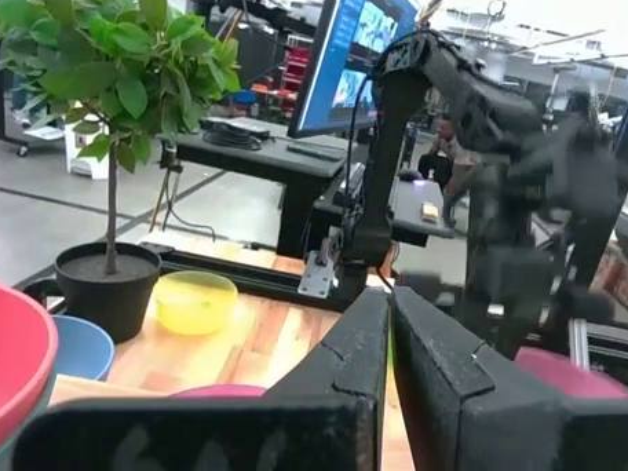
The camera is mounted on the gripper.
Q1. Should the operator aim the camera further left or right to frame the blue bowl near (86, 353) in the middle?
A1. left

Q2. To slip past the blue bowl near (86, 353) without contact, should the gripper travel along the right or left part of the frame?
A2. right

